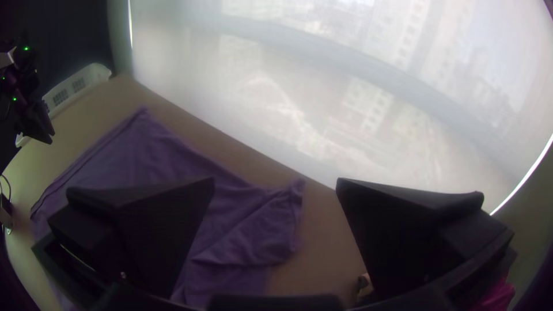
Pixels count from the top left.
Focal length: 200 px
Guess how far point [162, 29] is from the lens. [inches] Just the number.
26.3
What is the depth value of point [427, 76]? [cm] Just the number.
33.7
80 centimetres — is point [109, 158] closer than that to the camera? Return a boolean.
True
